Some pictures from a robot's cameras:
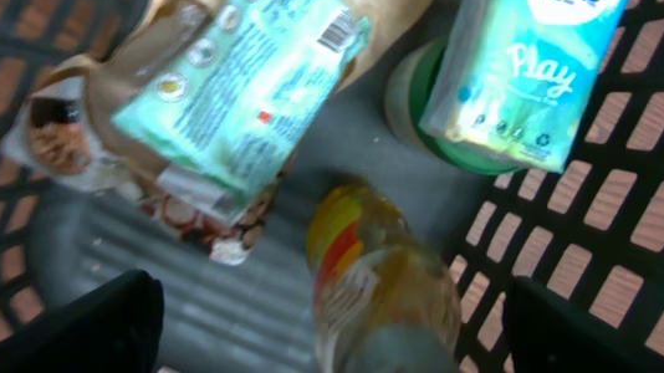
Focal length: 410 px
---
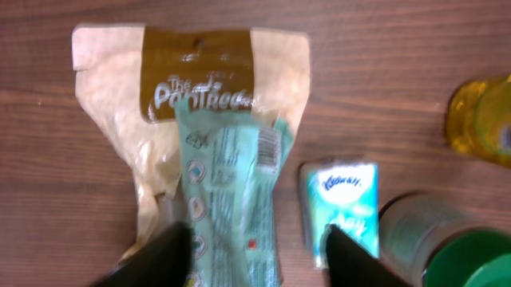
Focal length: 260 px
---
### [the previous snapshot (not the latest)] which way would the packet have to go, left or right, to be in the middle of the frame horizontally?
Right

